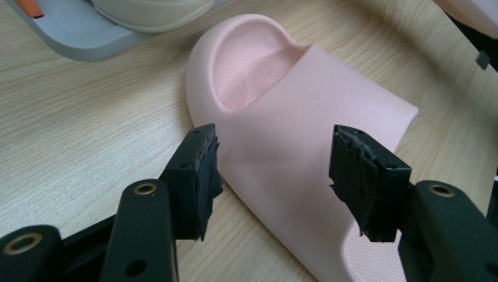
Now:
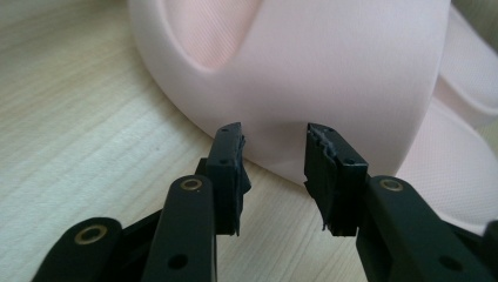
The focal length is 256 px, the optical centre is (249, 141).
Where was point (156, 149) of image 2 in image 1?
hidden
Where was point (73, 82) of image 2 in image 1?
[131, 128]
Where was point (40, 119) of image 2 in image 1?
[105, 155]
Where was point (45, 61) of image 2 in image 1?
[112, 110]
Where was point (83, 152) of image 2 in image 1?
hidden
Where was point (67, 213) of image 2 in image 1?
hidden
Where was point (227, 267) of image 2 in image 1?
out of view
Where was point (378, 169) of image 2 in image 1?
hidden
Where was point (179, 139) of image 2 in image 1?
hidden
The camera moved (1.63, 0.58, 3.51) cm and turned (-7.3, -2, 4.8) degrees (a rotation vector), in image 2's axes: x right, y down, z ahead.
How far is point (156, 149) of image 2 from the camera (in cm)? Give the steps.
Same point in image 1: hidden, so can't triangulate
Depth by eye ≈ 12.6 cm
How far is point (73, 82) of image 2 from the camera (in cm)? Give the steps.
Same point in image 1: (131, 128)
Lens distortion: small
Without the rotation = (131, 128) rotated by (7.3, 2, -4.8) degrees = (138, 105)
Shift in x = 138 - 73 = 65 px
Pixels from centre = 138 - 249 = -111 px
Depth = (focal length * move right - pixels from centre * move ahead) / shift = (256 * 1.63 - (-111) * 3.51) / 65 = (417.28 - (-389.61)) / 65 = 806.89 / 65 = 12.4 cm
